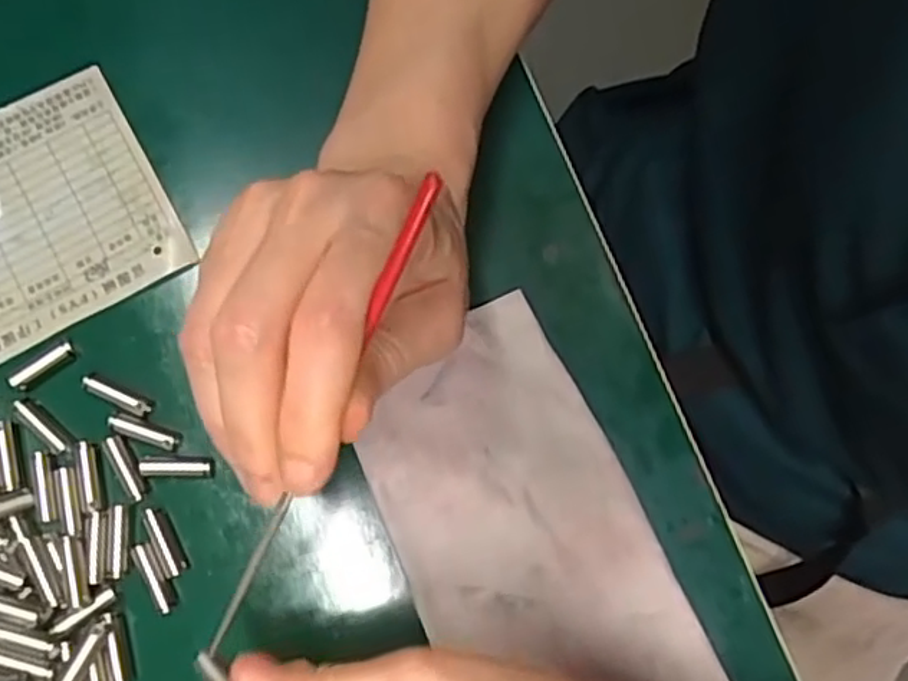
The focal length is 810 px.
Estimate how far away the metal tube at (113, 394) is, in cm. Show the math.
Endpoints: (82, 380), (151, 413)
True span ≈ 2.7 cm
Span in pixels = √((151 - 82)² + (413 - 380)²) = 76 px
Distance = focal length · true span / span in pixels = 810 · 2.7 / 76 = 28.8 cm
